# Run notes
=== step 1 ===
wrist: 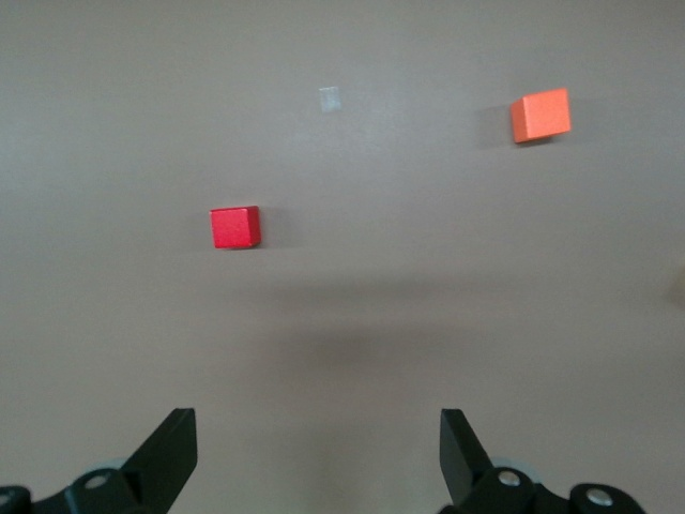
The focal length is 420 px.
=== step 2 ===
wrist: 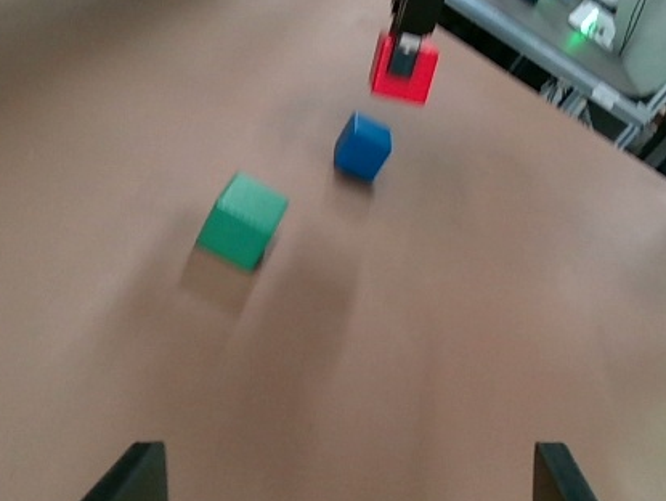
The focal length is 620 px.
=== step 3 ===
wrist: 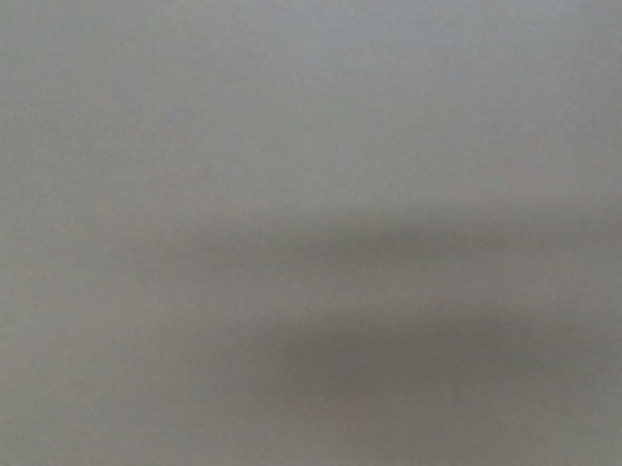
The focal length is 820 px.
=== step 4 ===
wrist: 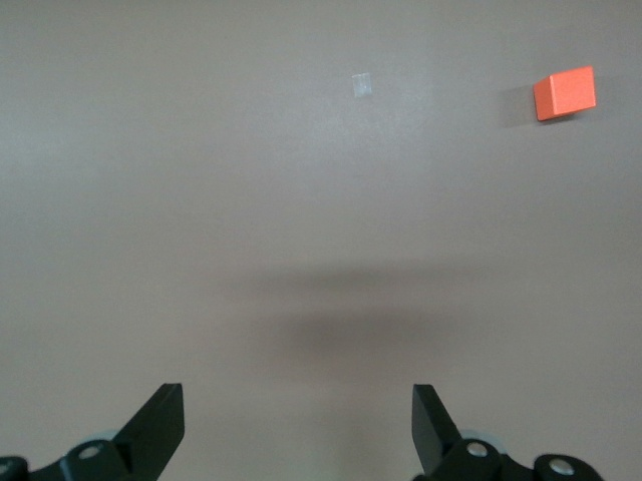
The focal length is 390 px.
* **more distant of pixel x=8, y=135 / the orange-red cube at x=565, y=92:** pixel x=8, y=135
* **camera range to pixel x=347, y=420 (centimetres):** 61.8
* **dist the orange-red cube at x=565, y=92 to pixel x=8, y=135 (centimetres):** 79.2
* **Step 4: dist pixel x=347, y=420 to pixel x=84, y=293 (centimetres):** 47.1
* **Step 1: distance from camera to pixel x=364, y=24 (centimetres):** 51.7
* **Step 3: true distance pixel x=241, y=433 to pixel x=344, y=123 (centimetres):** 24.7
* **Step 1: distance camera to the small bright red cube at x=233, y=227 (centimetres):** 52.3
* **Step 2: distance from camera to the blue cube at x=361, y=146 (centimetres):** 69.6
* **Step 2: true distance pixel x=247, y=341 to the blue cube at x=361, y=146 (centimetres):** 30.5
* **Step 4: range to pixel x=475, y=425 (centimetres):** 59.9
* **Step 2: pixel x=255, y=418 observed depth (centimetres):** 42.7
